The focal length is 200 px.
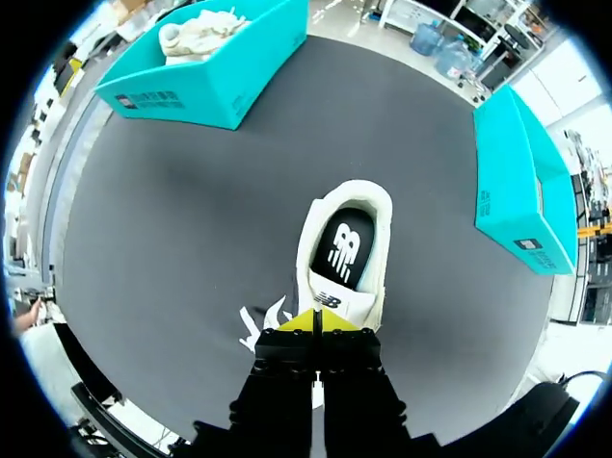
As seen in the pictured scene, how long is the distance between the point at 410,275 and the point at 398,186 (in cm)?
12.9

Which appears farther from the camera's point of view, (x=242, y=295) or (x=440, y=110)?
(x=440, y=110)

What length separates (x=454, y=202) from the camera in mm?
266

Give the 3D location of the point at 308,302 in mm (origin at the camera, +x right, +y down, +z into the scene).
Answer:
(2, 57, 150)

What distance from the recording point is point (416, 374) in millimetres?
230

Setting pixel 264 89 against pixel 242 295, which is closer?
pixel 242 295

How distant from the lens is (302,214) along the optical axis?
0.847 ft

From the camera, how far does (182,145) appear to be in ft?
0.881

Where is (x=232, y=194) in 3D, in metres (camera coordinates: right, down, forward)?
(-0.100, -0.047, 0.260)

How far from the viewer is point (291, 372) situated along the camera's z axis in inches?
2.43

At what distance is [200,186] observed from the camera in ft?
0.856

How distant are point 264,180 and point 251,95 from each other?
14.5 cm

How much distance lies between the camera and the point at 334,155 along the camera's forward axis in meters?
0.269

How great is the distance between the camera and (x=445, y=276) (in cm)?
25.1

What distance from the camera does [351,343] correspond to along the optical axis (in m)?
0.073

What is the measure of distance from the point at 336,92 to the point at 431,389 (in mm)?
552

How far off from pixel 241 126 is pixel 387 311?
0.345 metres

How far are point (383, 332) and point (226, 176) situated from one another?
308mm

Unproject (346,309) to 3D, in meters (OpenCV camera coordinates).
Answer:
(0.028, 0.057, 0.134)

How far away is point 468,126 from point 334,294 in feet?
1.479
